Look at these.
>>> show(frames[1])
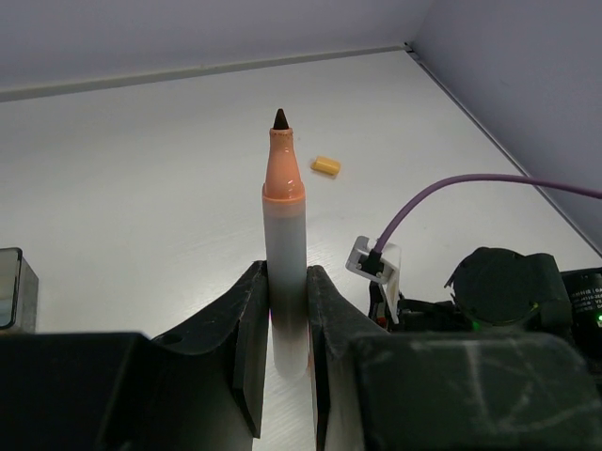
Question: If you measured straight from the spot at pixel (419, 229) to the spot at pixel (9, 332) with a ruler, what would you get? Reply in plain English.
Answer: Straight line: 52.6 cm.

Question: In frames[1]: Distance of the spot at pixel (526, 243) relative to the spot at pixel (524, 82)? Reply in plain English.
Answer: Around 35.0 cm, point to point.

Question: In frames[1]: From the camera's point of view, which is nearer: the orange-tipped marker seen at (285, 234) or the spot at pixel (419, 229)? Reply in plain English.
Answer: The orange-tipped marker seen at (285, 234) is nearer.

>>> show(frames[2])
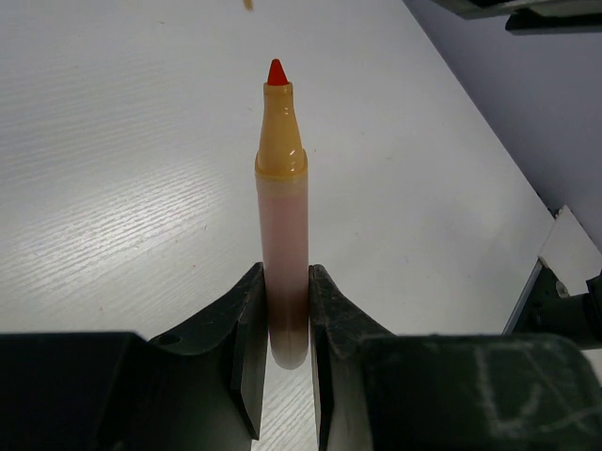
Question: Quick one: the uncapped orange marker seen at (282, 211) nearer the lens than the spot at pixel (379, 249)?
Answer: yes

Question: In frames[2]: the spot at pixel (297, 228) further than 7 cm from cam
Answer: yes

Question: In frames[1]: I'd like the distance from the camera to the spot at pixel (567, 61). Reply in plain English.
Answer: Its depth is about 67.2 cm.

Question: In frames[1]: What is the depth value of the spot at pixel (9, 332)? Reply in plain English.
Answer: Roughly 32.1 cm.

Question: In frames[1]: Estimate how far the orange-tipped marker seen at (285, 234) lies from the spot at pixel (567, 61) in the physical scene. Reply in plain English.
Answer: Around 79.9 cm.

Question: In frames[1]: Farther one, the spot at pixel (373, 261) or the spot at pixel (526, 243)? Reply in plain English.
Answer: The spot at pixel (526, 243) is more distant.

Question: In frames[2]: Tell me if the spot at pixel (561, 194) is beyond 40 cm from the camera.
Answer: yes

